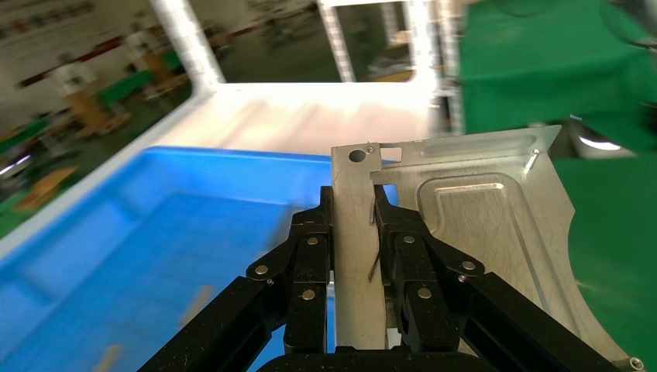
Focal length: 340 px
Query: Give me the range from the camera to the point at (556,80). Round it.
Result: Looks like 1.20 m.
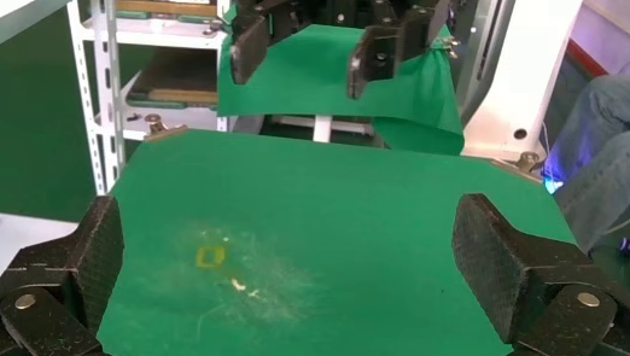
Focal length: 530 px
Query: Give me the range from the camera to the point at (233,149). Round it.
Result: Looks like 0.79 m.
